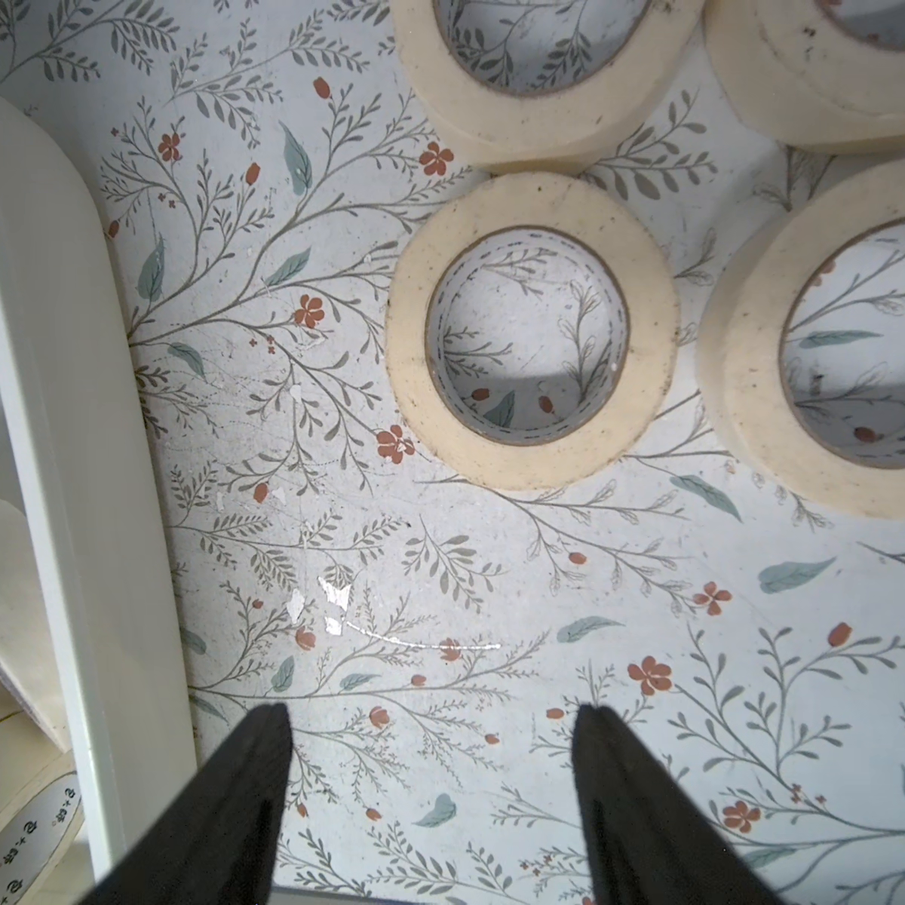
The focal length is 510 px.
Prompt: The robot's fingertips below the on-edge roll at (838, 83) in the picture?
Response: Yes.

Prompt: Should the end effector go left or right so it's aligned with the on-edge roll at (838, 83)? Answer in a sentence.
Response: In this image, the on-edge roll at (838, 83) sits on the gripper's right.

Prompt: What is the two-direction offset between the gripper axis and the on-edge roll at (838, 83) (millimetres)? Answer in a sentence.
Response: The gripper should go 135 millimetres to the right and 113 millimetres up.

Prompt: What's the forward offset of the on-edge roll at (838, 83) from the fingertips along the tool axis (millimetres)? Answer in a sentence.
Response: Counting only the direction the gripper points, the on-edge roll at (838, 83) is ahead of the jaw tips by 143 millimetres.

